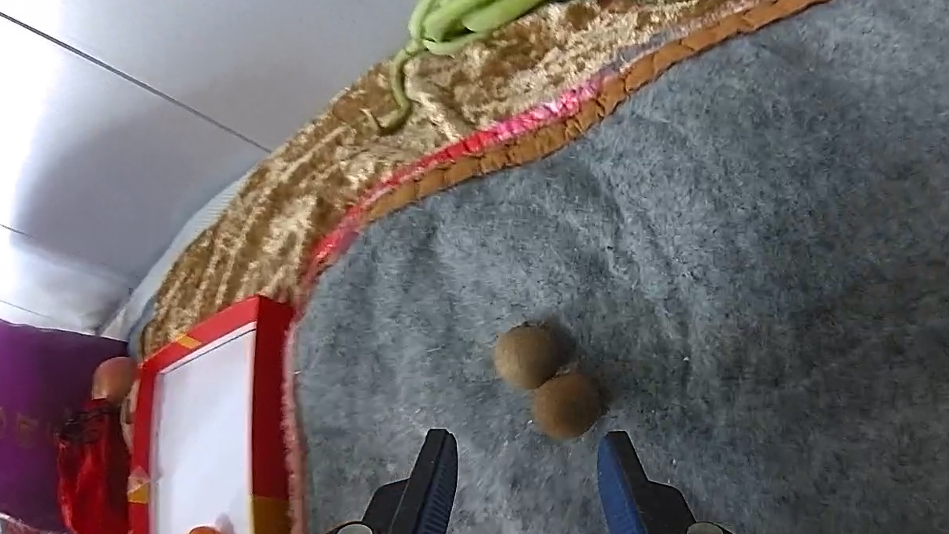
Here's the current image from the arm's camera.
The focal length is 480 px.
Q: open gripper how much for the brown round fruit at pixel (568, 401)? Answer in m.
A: 0.022 metres
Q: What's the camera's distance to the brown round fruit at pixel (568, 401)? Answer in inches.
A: 5.9 inches
